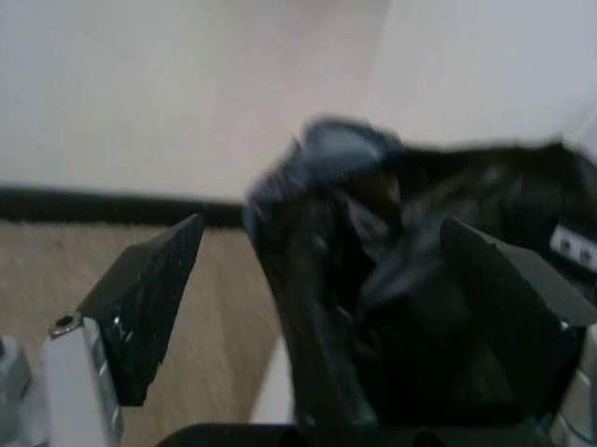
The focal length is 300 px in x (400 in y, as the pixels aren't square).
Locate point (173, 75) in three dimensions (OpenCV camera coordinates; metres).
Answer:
(-0.164, -0.150, 0.391)

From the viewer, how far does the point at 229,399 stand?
418 mm

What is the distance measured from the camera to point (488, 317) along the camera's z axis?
3.80 inches

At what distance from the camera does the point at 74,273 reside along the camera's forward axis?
42.8 cm

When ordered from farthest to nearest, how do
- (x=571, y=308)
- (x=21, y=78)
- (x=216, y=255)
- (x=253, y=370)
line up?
1. (x=216, y=255)
2. (x=253, y=370)
3. (x=21, y=78)
4. (x=571, y=308)

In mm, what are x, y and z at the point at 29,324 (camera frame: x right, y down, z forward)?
(-339, 90, 372)

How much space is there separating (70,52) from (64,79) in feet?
0.091

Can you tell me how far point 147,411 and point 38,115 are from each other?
0.304 meters

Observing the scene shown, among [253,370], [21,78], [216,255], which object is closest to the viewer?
[21,78]

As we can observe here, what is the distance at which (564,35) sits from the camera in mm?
574

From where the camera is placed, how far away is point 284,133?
0.498 metres

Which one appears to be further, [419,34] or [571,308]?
[419,34]

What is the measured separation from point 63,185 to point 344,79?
16.99 inches

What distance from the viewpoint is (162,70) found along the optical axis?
0.383 meters

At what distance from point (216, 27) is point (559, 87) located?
28.46 inches

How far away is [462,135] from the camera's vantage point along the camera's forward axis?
2.095 feet

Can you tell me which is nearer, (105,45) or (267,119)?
(105,45)

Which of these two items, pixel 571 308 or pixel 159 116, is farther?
pixel 159 116

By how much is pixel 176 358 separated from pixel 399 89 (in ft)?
1.583

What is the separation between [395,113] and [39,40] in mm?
512

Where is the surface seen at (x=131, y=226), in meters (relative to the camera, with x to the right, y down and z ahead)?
(-0.272, -0.002, 0.487)

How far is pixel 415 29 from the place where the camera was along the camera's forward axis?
1.541 ft

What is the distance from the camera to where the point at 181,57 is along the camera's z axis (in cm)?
38.2
